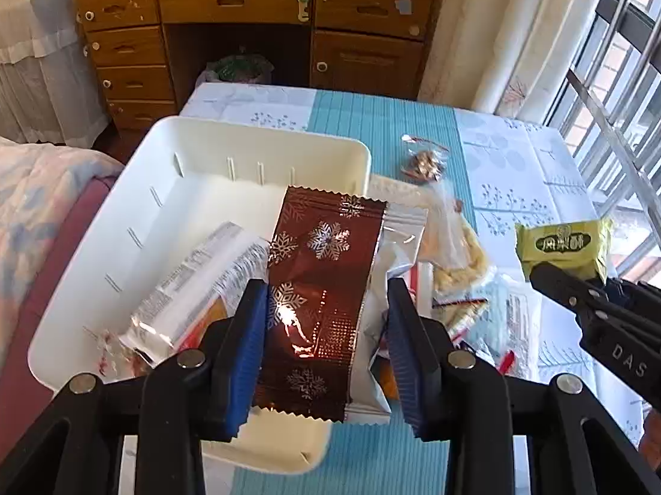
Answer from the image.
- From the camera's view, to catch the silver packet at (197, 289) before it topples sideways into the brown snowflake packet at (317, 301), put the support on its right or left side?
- Right
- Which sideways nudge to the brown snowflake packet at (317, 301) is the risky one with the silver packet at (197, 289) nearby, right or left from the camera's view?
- Left
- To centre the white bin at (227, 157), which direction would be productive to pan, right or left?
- Left
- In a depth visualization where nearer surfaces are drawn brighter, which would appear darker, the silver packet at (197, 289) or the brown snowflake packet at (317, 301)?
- The silver packet
